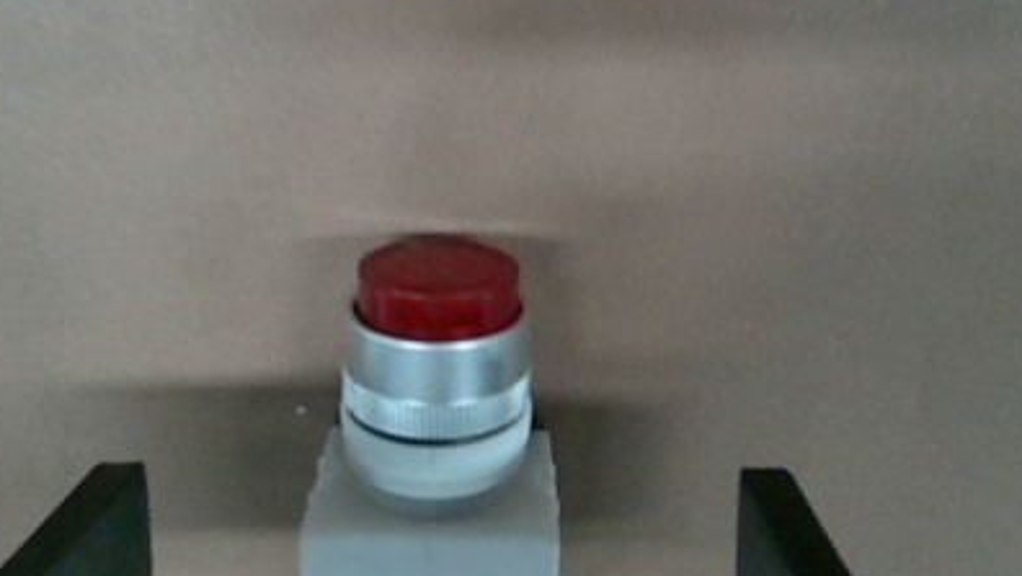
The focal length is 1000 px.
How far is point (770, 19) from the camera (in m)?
0.15
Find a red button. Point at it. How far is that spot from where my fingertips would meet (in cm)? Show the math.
Where the fingertips would meet: pixel (443, 523), depth ≈ 16.4 cm
Red button: pixel (437, 288), depth ≈ 13.6 cm
Ahead = object depth - fingertip depth = 13.6 - 16.4 = -2.8 cm
Right of the fingertips ≈ 0.1 cm
Down from the fingertips ≈ -4.3 cm
Total distance = √(ahead² + right² + down²) = √((-2.8)² + 0.1² + (-4.3)²) = 5.1 cm
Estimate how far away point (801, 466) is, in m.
0.17
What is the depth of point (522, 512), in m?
0.14
